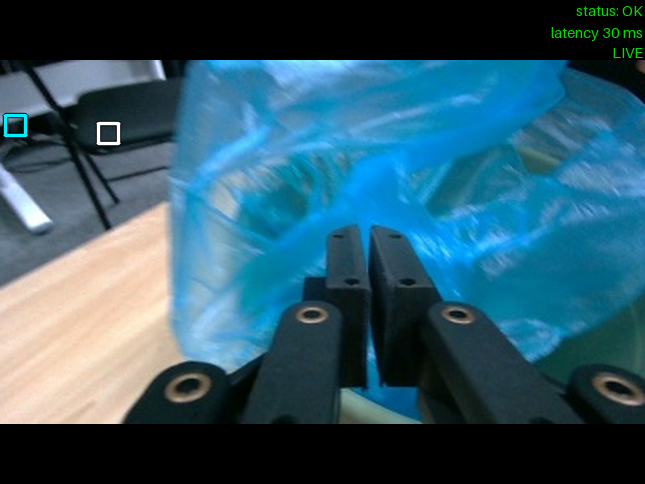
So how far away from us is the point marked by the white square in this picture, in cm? 100.6 cm
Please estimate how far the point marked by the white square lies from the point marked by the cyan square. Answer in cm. 113.1 cm
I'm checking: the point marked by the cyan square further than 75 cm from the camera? yes
